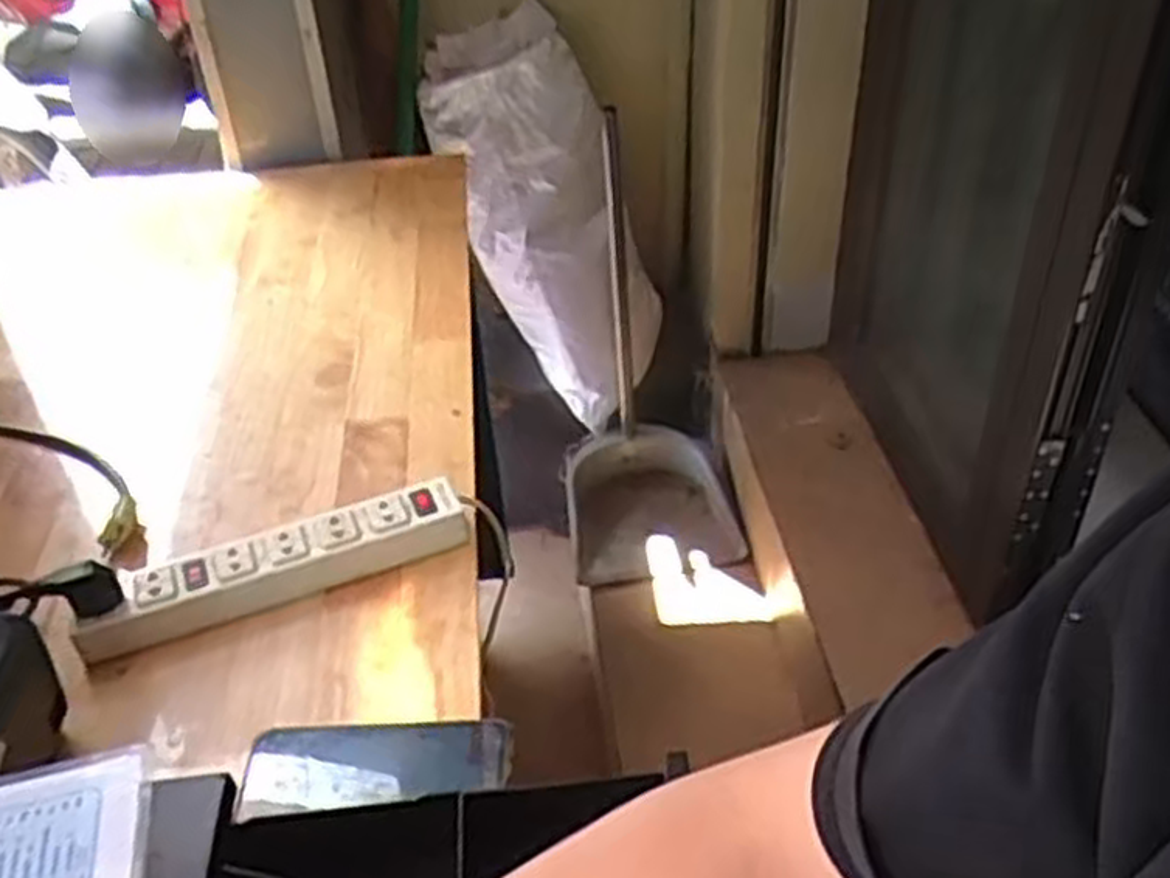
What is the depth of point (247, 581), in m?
0.833
